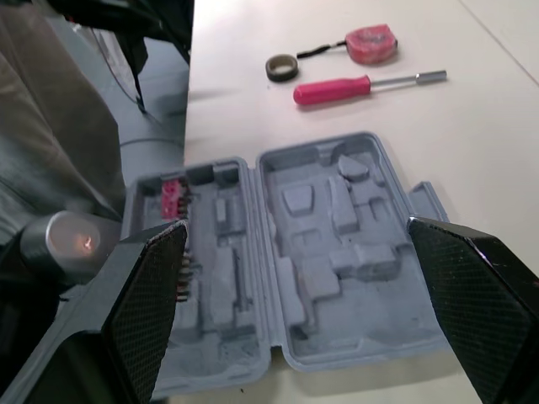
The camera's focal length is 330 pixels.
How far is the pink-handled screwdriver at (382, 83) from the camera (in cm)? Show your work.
True size ≈ 17.7 cm
Endpoints: (293, 96), (446, 74)
Size in pixels = √((446 - 293)² + (96 - 74)²) = 155 px
Depth = focal length · true size / size in pixels = 330 · 17.7 / 155 = 37.7 cm
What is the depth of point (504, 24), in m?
0.419
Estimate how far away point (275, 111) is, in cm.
38.2
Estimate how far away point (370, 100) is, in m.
0.370
